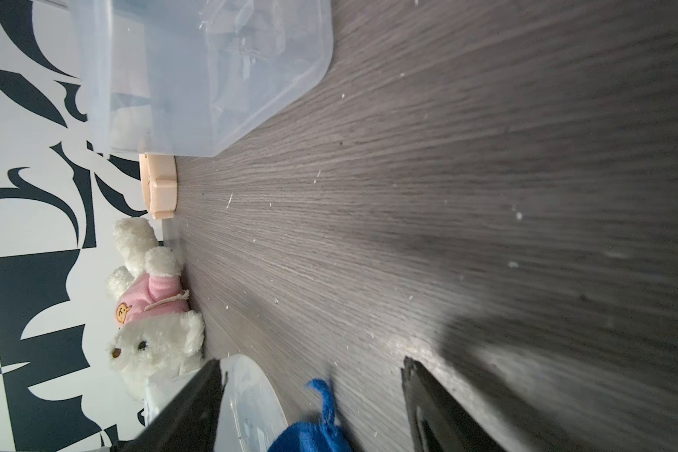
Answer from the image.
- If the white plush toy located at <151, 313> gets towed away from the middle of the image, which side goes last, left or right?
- right
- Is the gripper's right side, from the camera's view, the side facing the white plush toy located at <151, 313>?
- no
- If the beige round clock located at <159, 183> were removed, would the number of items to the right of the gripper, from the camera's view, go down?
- no
